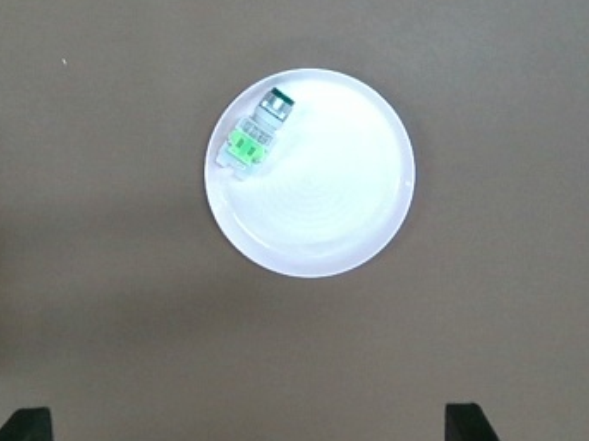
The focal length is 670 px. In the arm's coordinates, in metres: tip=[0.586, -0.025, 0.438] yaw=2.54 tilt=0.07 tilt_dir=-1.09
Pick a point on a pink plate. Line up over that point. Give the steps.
Pink plate: pixel (325, 215)
Spot straight below the gripper: (307, 201)
Error right in the image ≈ 0.016 m
Error up in the image ≈ -0.013 m
Image right, in the arm's axes = (cos(yaw), sin(yaw)) = (cos(2.54), sin(2.54)) = (-0.824, 0.566)
Image up, in the arm's axes = (-sin(yaw), cos(yaw)) = (-0.566, -0.824)
Move = error right · image right + error up · image up = 0.016 · (-0.824, 0.566) + (-0.013) · (-0.566, -0.824) = (-0.006, 0.020) m
Goal = tip + move = (0.586, -0.025) + (-0.006, 0.020) = (0.580, -0.005) m
Distance to move = √((-0.006)² + 0.020²) = 0.021 m
Lined up before moving (within 0.02 m)? 0.021 ≥ 0.02, so no
